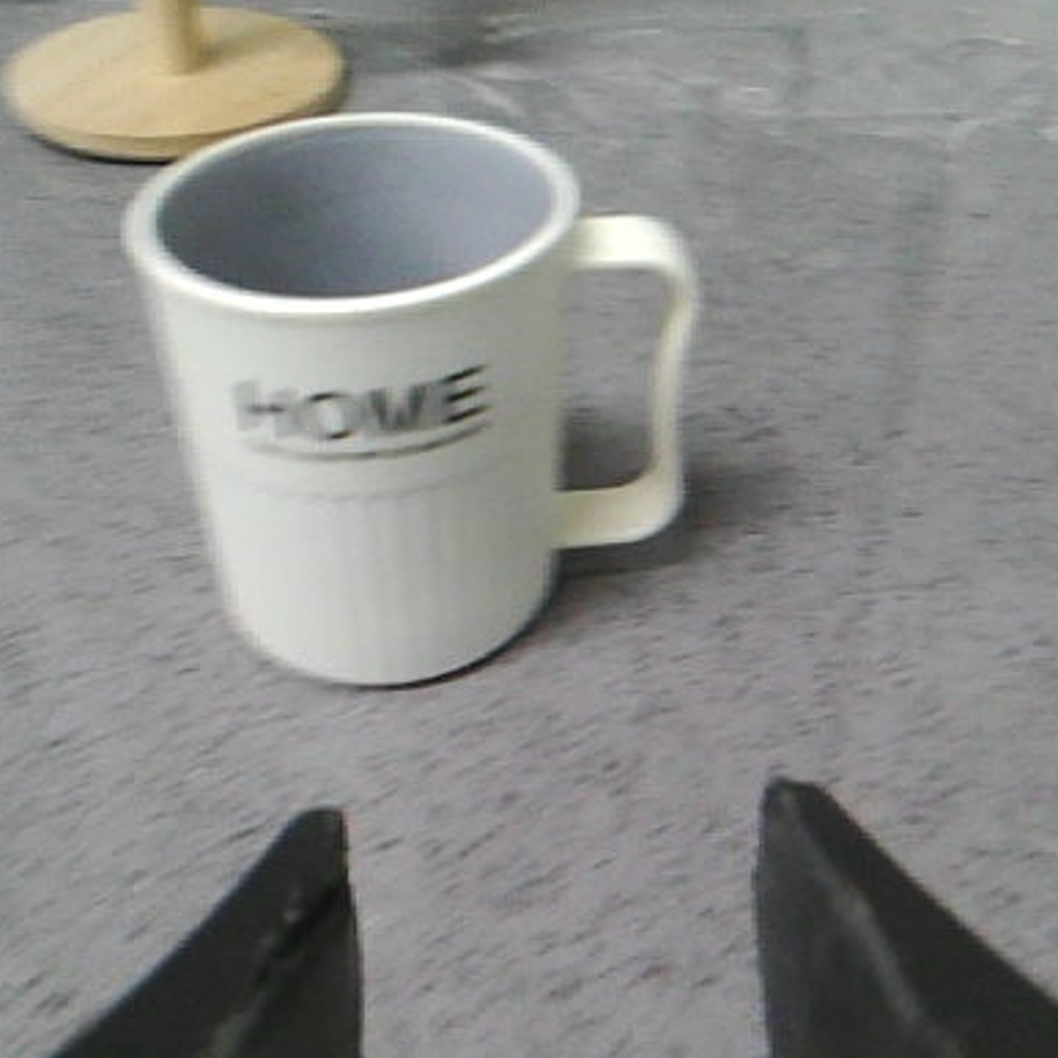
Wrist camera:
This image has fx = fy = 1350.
How wide do my fingers need to spread to hold the cup located at 352,275?
107 millimeters
